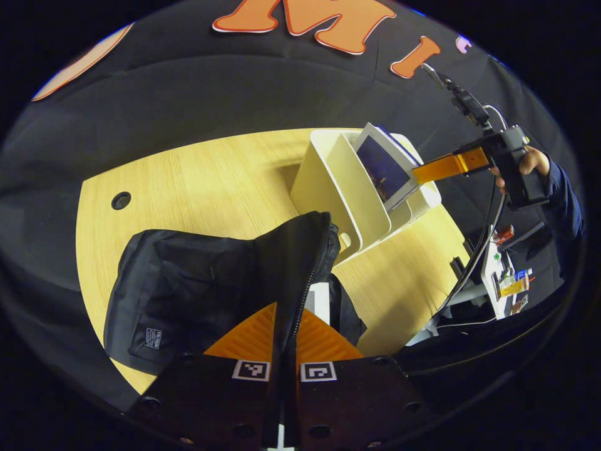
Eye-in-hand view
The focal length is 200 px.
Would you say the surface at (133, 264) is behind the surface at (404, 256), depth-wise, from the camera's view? no
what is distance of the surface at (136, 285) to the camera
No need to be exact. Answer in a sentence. I'd say 235 mm.
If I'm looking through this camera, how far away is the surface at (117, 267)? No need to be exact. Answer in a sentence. The camera is 276 mm from the surface at (117, 267).
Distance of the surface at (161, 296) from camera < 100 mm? no
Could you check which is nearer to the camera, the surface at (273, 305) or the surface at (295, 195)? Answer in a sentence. It's the surface at (273, 305).
